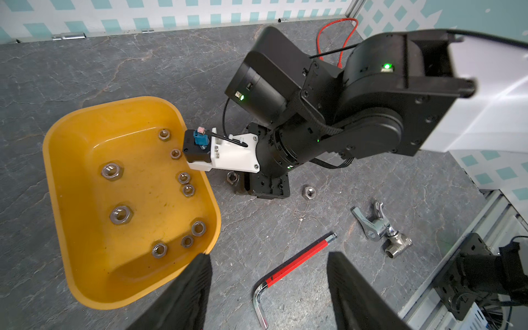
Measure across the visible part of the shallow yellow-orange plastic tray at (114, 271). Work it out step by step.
Actual size ≈ 24.9 cm
Opposite edges: (113, 102), (152, 290)
Size in the image = √((152 - 113)² + (290 - 102)²) = 192 px
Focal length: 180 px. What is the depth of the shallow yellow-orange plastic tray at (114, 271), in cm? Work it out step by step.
Depth = focal length · actual size / size in the image = 180 · 24.9 / 192 = 23.3 cm
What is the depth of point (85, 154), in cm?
28.7
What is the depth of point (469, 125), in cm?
12.1
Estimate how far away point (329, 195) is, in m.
0.382
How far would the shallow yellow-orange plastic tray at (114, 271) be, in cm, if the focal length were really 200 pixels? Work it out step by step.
Depth = focal length · actual size / size in the image = 200 · 24.9 / 192 = 25.9 cm
